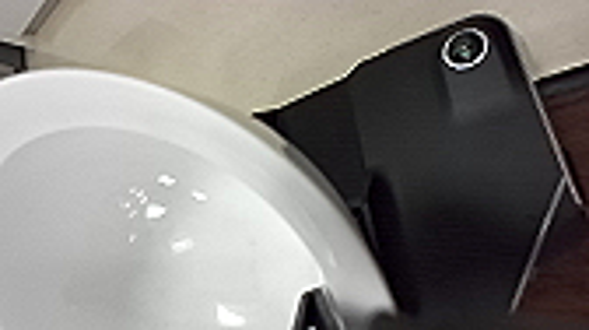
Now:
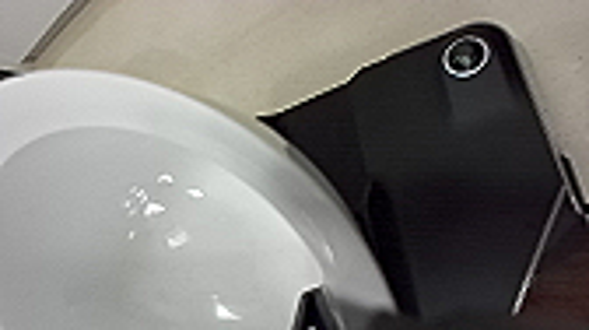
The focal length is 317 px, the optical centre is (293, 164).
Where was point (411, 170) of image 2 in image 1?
[411, 164]
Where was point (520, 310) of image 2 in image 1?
[520, 302]
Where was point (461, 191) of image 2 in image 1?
[460, 184]
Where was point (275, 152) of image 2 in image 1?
moved
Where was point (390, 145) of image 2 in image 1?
[390, 139]
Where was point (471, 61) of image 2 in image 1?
[471, 54]
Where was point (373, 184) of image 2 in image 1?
[373, 179]
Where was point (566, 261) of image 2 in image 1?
[566, 254]
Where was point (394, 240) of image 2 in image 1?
[394, 234]
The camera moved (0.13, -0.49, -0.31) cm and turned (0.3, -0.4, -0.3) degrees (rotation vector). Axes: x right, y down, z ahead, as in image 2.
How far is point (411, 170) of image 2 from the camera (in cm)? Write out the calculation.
Same point in image 1: (411, 164)
Lens distortion: small
With the camera's turn undone = (411, 164) rotated by (-0.3, 0.4, 0.3) degrees = (414, 166)
Disparity in y = 166 - 170 = -4 px, too small to triangulate
Depth: about 44.2 cm
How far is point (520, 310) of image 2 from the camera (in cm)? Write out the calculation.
Same point in image 1: (520, 302)
Lens distortion: small
With the camera's turn undone = (520, 302) rotated by (-0.3, 0.4, 0.3) degrees = (523, 306)
Disparity in y = 306 - 310 = -4 px, too small to triangulate
Depth: about 34.4 cm
